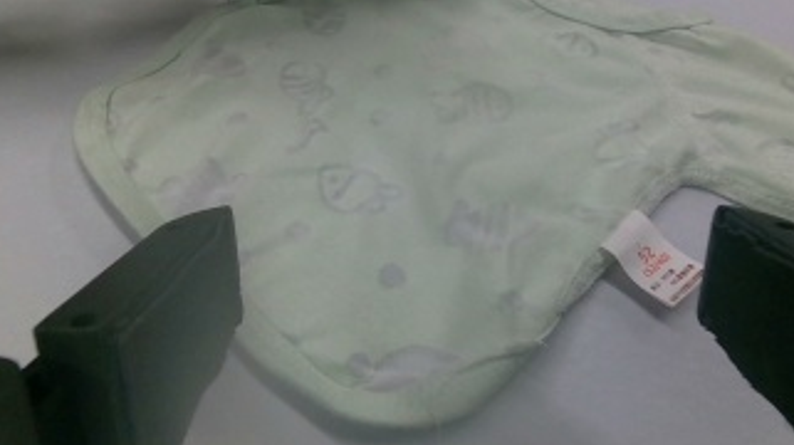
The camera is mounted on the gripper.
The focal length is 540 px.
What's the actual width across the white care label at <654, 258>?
0.027 m
